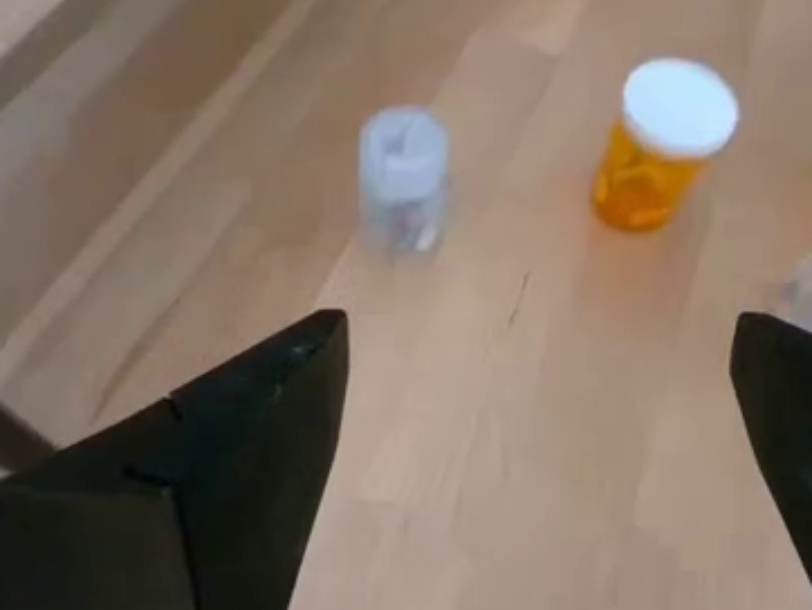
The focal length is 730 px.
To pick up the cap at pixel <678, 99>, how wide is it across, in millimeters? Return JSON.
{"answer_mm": 45}

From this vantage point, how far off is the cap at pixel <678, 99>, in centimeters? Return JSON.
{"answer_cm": 28.3}

